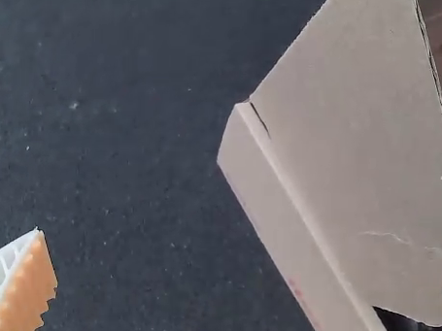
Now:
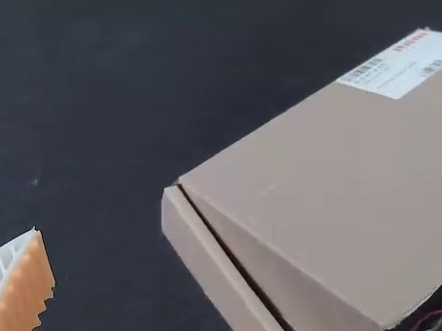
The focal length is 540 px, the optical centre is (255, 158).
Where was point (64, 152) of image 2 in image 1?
[112, 76]
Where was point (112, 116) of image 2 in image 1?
[167, 41]
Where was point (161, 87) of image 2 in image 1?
[222, 14]
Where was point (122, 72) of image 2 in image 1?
out of view
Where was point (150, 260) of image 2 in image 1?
[200, 196]
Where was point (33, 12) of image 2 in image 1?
out of view
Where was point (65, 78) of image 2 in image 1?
out of view
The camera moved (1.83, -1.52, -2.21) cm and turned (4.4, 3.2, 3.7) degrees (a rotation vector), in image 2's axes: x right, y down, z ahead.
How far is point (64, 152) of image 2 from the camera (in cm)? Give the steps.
Match in image 1: (112, 76)
Lens distortion: too large to triangulate
Depth by eye ≈ 31.9 cm
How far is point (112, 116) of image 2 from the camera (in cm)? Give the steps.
Match in image 1: (167, 41)
Lens distortion: too large to triangulate
Depth by eye ≈ 33.4 cm
